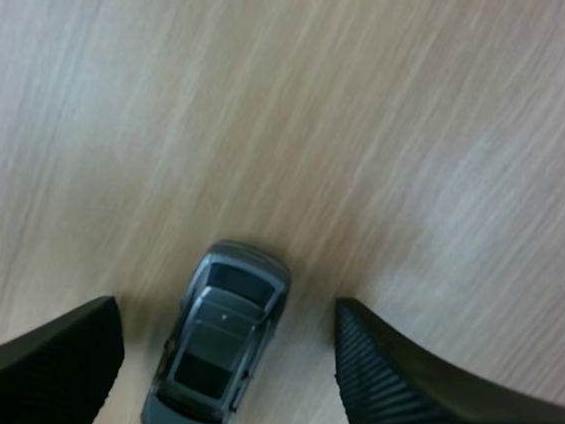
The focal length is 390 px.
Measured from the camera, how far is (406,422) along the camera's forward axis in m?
0.069

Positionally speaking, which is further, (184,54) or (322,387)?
(322,387)

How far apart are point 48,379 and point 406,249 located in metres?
0.094

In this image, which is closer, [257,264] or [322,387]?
[257,264]

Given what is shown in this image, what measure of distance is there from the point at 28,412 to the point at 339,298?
0.263ft

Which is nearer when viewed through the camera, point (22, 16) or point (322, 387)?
point (22, 16)

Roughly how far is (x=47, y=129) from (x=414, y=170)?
0.338ft

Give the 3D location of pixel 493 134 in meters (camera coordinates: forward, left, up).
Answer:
(0.104, -0.056, 0.021)

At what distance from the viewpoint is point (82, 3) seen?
9.7 centimetres

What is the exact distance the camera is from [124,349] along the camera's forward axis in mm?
121

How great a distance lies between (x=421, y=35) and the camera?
98 millimetres

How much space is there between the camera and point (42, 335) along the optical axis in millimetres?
82

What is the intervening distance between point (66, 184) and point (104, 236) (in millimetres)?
18

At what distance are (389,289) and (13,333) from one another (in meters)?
0.122

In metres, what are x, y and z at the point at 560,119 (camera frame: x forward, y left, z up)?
(0.103, -0.073, 0.024)

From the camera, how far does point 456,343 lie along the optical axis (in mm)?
121

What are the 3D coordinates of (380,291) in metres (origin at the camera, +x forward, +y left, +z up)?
(0.117, -0.029, -0.024)

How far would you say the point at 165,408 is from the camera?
0.113 metres

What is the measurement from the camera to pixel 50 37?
100 mm

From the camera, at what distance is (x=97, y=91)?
10.3 centimetres

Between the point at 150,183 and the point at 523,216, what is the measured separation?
106mm
